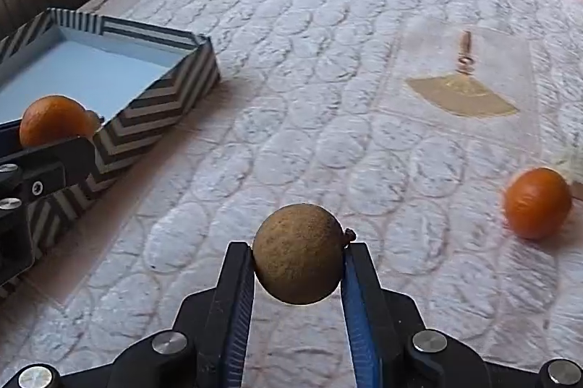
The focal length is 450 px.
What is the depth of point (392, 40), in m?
0.324
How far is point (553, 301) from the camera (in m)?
0.163
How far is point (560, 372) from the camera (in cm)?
6.3
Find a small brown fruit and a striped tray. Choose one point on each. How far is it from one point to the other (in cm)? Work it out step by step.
Small brown fruit: pixel (299, 246), depth: about 11.2 cm
Striped tray: pixel (142, 122), depth: about 25.3 cm
Gap in the image plane: about 9.7 cm
Depth gap = 25.3 - 11.2 = 14.1 cm
Distance = sqrt(gap in the image plane^2 + depth gap^2) = sqrt(9.7^2 + 14.1^2) = 17.1 cm
